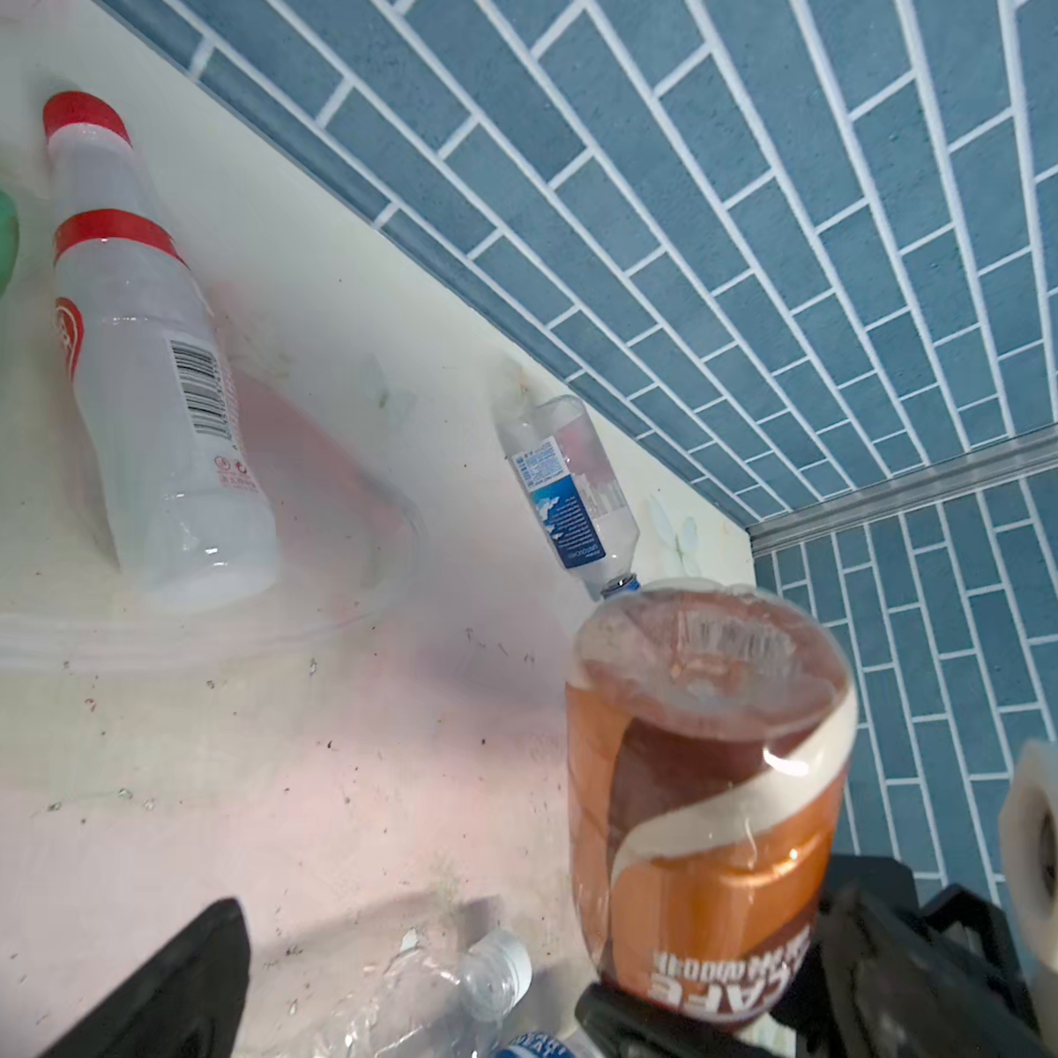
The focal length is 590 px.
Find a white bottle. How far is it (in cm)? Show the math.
Position in the image: (189, 512)
Opposite edges: (59, 95), (217, 606)
Size in the image = √((217 − 59)² + (606 − 95)²) = 535 px
Physical size ≈ 20.9 cm
Distance from the camera = focal length × physical size ÷ size in the image = 590 × 20.9 ÷ 535 = 23.0 cm
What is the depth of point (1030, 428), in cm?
66.5
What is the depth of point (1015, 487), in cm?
68.9
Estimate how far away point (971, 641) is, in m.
0.679
